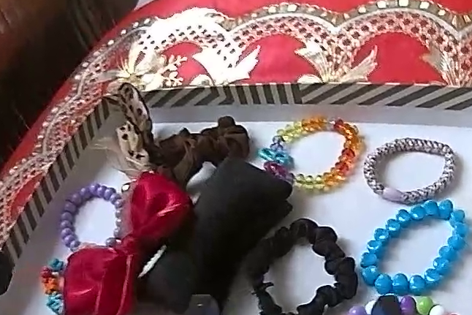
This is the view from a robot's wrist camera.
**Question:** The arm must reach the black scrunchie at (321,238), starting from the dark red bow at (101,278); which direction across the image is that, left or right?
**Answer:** right

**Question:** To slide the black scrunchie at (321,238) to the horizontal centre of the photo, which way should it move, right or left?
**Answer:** left

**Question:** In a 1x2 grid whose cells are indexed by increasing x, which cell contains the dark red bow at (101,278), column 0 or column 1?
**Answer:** column 0

